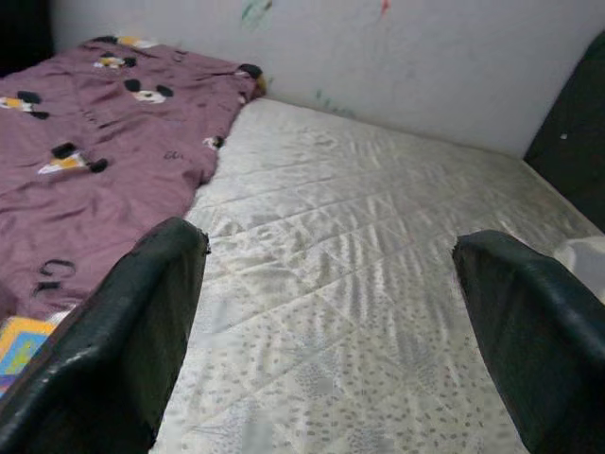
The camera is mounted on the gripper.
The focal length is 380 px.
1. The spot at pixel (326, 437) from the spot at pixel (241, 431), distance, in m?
0.096
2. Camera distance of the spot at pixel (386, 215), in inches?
35.2
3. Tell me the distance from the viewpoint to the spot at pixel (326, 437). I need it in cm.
43.6
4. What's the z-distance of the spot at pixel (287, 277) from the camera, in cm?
64.1
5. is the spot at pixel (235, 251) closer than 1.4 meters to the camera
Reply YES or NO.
YES
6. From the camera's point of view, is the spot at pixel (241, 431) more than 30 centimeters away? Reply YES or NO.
YES
